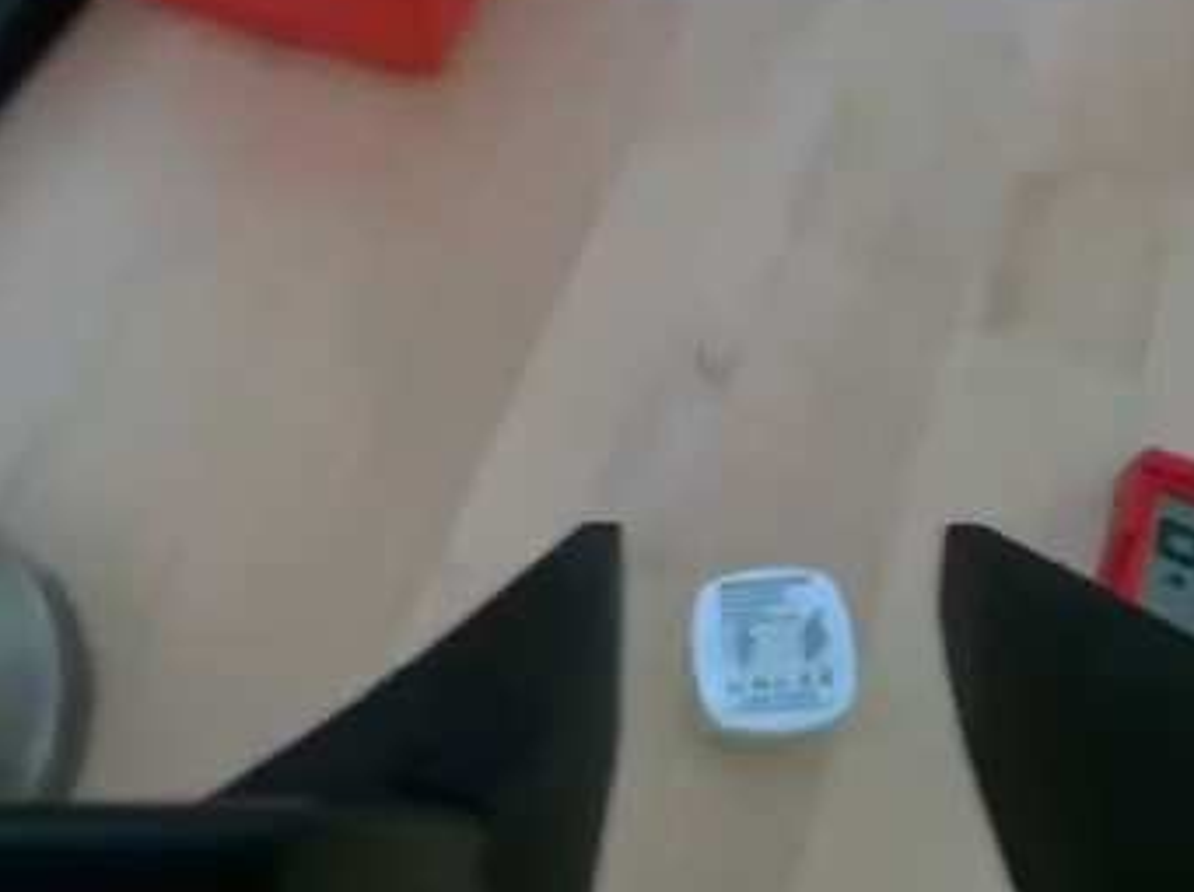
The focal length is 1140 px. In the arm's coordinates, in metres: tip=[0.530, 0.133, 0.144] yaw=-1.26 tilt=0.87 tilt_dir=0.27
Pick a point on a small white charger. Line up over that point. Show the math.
Small white charger: at (772, 631)
Where the gripper would land: (690, 798)
Error right in the picture ≈ 0.013 m
Error up in the picture ≈ 0.024 m
Picture right, in the arm's axes = (cos(yaw), sin(yaw)) = (cos(-1.26), sin(-1.26)) = (0.306, -0.952)
Picture up, in the arm's axes = (-sin(yaw), cos(yaw)) = (0.952, 0.306)
Move = error right × picture right + error up × picture up = 0.013 × (0.306, -0.952) + 0.024 × (0.952, 0.306) = (0.027, -0.005) m
Target = tip + move = (0.530, 0.133) + (0.027, -0.005) = (0.557, 0.128) m
Distance to move = √(0.027² + (-0.005)²) = 0.027 m
Lined up before the move (within 0.02 m)? 0.027 ≥ 0.02, so no
